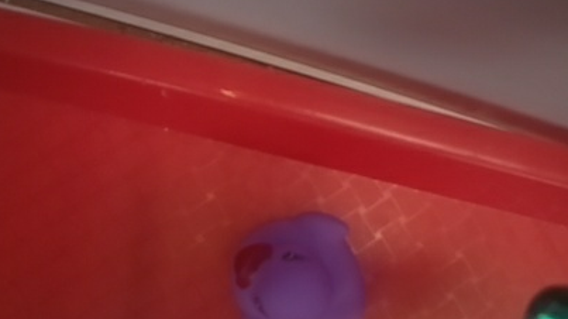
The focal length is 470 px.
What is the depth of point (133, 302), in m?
0.145
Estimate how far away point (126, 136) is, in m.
0.148
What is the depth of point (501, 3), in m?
0.160
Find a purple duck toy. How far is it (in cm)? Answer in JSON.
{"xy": [298, 281], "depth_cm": 14.9}
